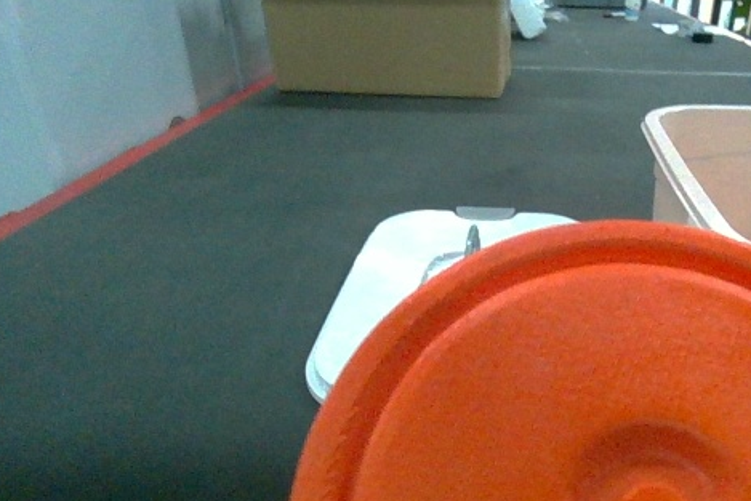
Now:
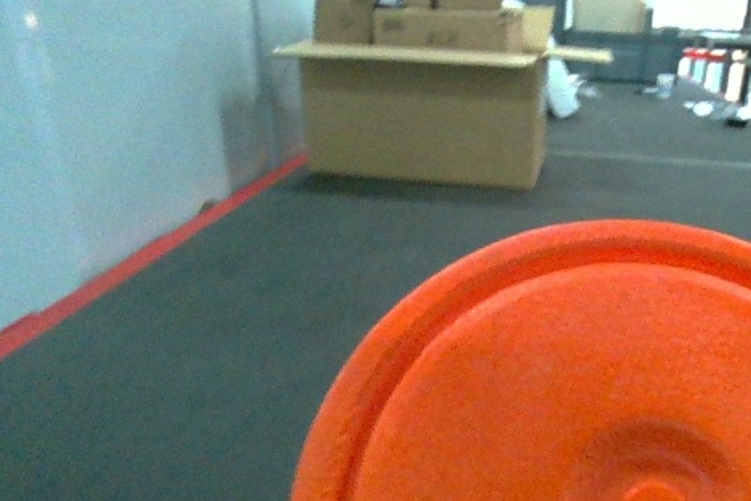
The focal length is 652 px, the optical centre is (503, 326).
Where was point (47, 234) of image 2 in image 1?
[19, 135]
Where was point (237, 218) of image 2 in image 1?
[207, 130]
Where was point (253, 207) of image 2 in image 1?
[223, 120]
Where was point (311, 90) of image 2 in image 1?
[271, 2]
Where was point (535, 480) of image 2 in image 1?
moved
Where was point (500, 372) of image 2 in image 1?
moved
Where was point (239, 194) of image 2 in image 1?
[207, 111]
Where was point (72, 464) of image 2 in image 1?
[70, 322]
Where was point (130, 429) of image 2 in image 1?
[121, 295]
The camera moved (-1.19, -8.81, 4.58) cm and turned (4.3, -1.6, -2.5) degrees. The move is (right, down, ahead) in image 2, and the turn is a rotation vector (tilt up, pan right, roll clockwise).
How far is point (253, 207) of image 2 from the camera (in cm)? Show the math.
Same point in image 1: (223, 120)
Lens distortion: small
Without the rotation = (223, 120) rotated by (-4.3, 1.6, 2.5) degrees = (258, 163)
Disparity in y = 163 - 207 = -44 px
Pixels from centre = 163 - 326 = -163 px
Depth = (focal length * move down - pixels from centre * move ahead) / disparity = (652 * (-8.81) - (-163) * 4.58) / (-44) = (-5744.12 - (-746.54)) / (-44) = -4997.58 / (-44) = 113.6 cm
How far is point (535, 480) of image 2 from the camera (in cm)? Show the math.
Same point in image 1: it moved, so can't triangulate
Depth by eye: about 8.6 cm
